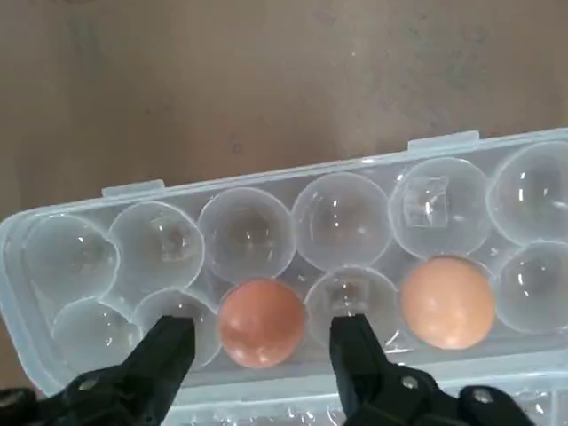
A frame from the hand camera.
<question>What depth does the camera see the spot at (110, 317) at?</question>
<answer>About 19.4 centimeters.</answer>
<question>Is the spot at (540, 392) nearer the camera than the spot at (74, 397), or is it the reverse?</question>
<answer>The spot at (74, 397).</answer>
<question>What depth would a depth sensor at the camera report for the spot at (342, 229)?</question>
<answer>About 18.0 centimeters.</answer>
<question>What's the distance from my viewpoint to the spot at (152, 88)?</question>
<answer>About 18.5 centimeters.</answer>
<question>Of the spot at (414, 382) and the spot at (149, 301), which has the smaller depth?</question>
<answer>The spot at (414, 382).</answer>
<question>How far is the spot at (110, 317) away from the spot at (152, 88)?</question>
<answer>About 13.0 centimeters.</answer>
